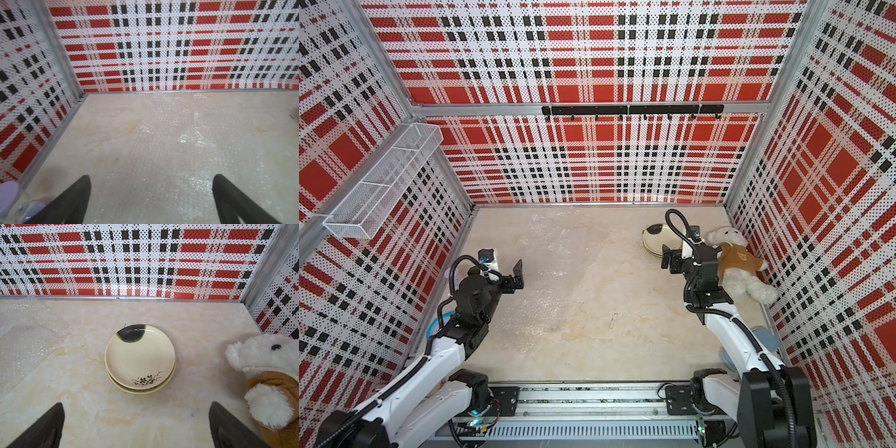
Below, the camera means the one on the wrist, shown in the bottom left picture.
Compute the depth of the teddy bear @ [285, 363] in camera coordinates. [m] 0.224
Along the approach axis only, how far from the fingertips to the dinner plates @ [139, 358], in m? 0.213
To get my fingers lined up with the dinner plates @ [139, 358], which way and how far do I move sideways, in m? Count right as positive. 0.013
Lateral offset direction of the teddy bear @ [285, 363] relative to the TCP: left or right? right
